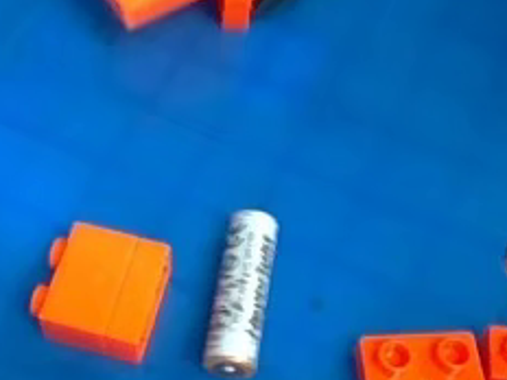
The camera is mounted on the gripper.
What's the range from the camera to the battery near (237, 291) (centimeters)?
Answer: 22 centimeters
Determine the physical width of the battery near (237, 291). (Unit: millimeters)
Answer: 14 millimeters
